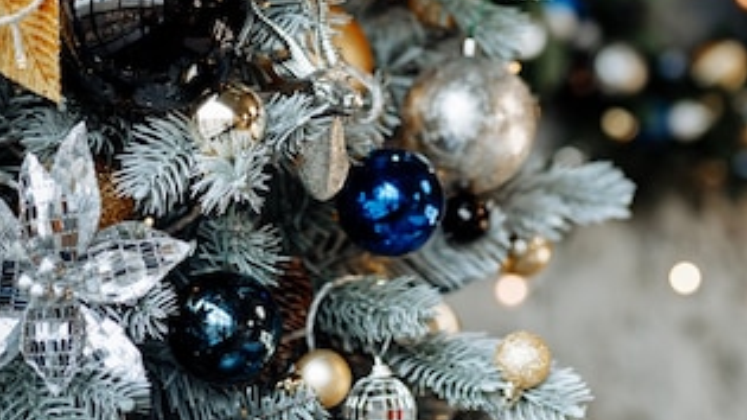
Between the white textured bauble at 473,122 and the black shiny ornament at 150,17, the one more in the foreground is the black shiny ornament.
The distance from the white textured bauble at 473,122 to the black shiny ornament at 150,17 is 27.1 centimeters.
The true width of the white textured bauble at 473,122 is 8.2 centimeters.
